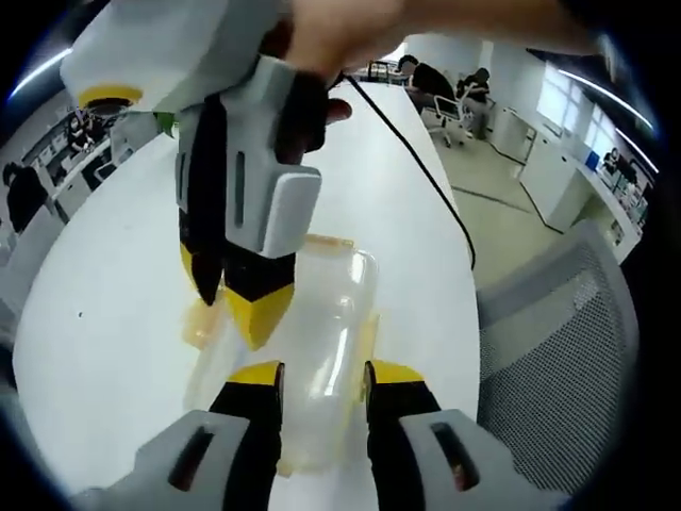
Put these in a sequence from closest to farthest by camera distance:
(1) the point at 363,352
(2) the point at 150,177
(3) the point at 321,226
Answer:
(1) the point at 363,352 < (3) the point at 321,226 < (2) the point at 150,177

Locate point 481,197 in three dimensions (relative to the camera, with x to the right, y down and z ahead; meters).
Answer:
(1.325, -0.539, 1.681)

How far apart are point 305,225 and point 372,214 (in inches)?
9.81

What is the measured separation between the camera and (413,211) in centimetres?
33.1

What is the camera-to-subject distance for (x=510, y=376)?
167 mm

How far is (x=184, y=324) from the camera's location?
0.698 feet

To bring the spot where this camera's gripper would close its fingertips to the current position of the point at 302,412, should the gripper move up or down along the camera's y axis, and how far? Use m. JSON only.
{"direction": "down", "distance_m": 0.088}

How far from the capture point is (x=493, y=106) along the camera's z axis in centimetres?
239.4

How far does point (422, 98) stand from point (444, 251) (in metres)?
2.62

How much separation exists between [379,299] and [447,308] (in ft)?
0.27

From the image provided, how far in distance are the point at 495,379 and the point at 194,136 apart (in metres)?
0.34

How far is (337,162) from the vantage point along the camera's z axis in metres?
0.42

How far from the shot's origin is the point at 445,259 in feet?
0.90

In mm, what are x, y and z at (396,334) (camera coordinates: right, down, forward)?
(62, 79, 213)

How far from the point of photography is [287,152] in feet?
0.23

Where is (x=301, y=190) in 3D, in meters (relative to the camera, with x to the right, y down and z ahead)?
(-0.012, -0.024, 0.077)

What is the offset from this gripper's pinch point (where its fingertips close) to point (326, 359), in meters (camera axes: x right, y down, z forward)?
(-0.006, 0.046, 0.074)

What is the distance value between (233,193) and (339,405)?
187 mm

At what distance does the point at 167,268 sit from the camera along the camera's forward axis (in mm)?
263

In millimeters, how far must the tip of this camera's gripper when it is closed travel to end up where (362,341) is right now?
96

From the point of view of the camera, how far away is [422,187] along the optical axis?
373 millimetres

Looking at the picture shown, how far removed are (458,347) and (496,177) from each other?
2646 millimetres

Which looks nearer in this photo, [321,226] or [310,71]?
[310,71]

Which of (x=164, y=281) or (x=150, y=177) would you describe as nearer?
(x=164, y=281)

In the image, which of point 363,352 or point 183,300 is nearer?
point 363,352

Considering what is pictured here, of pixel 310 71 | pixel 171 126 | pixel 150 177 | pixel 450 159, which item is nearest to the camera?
pixel 310 71

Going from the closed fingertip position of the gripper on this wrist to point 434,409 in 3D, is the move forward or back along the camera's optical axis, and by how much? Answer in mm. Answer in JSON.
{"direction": "back", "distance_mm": 60}
